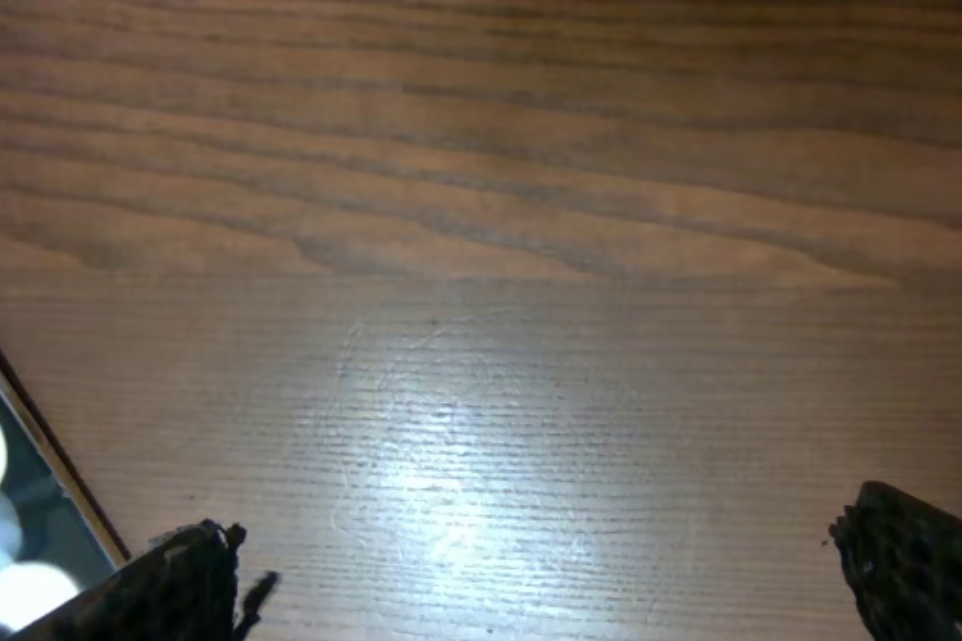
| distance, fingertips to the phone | 24.5 cm. |
